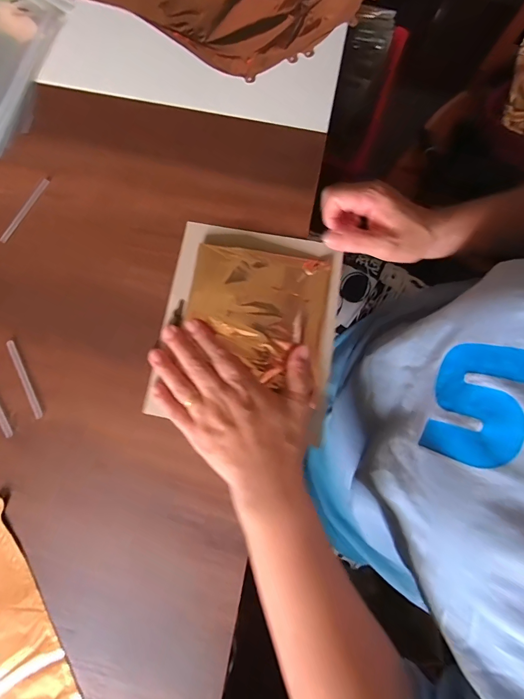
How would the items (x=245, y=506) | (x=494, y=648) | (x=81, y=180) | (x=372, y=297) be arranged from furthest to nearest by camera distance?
(x=372, y=297)
(x=81, y=180)
(x=245, y=506)
(x=494, y=648)

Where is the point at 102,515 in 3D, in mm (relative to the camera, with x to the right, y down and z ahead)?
(-143, 134, 350)

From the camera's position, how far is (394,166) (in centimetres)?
74.6

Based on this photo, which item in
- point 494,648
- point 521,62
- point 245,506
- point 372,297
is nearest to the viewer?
point 494,648

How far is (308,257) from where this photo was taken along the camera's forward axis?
0.362 metres

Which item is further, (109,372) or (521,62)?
(521,62)

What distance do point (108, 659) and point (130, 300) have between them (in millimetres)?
288

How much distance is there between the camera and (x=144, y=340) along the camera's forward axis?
0.359 m

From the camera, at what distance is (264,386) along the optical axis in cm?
33.5

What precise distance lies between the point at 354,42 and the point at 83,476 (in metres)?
0.859

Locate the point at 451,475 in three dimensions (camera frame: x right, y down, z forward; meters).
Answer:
(0.114, 0.070, 0.259)

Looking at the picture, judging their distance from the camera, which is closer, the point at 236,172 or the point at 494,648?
the point at 494,648

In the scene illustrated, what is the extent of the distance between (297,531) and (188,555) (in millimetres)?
113

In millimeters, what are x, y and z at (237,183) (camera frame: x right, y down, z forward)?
(-29, -183, 359)

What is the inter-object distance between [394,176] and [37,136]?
27.65 inches

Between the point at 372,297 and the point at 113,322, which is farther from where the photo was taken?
the point at 372,297

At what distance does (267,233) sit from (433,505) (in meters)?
0.255

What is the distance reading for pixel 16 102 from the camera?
1.147 feet

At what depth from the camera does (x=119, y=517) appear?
13.84 inches

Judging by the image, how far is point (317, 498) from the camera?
1.760 ft

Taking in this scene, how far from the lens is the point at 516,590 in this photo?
0.226 meters

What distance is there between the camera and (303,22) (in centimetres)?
37.3

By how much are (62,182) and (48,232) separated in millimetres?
57
